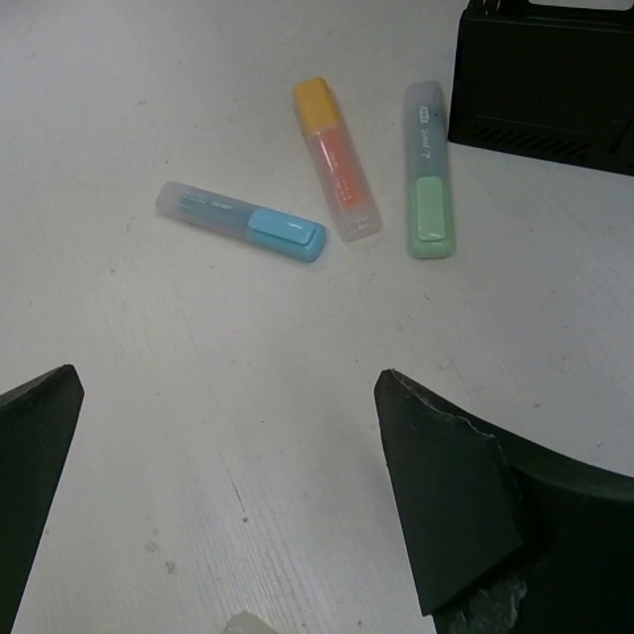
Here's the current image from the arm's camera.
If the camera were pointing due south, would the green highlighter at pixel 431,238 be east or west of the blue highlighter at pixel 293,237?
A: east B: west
B
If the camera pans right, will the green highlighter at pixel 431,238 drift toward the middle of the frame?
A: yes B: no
A
